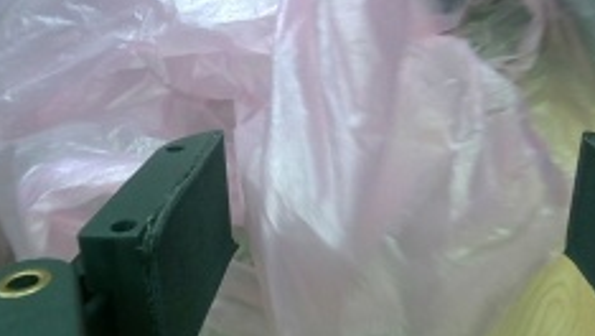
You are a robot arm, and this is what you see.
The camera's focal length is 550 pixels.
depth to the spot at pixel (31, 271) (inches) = 3
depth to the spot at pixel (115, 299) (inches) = 3
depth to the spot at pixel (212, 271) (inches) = 4
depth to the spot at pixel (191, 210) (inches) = 3
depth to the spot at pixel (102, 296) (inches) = 3
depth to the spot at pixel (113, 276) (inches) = 3
